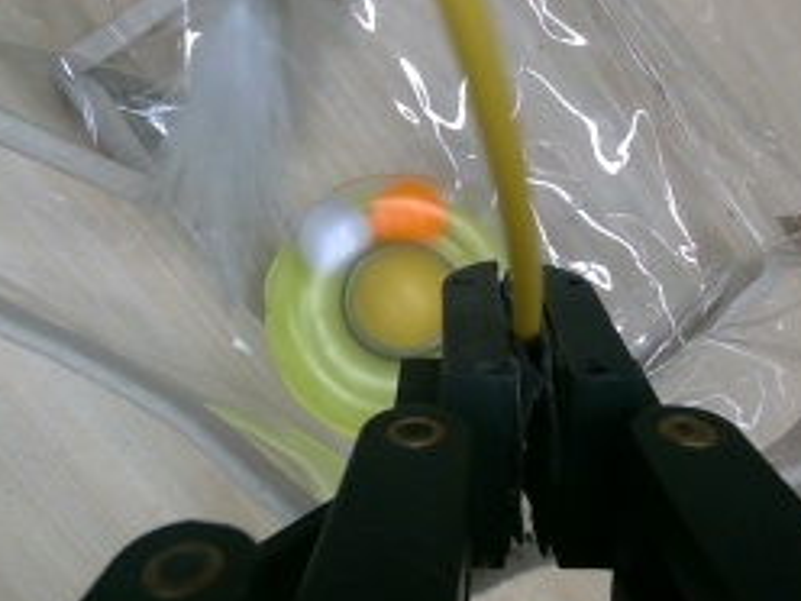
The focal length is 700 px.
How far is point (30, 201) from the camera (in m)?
0.26
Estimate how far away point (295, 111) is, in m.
0.28
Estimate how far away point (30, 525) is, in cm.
25.7
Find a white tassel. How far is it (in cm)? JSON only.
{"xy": [218, 172], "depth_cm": 26.9}
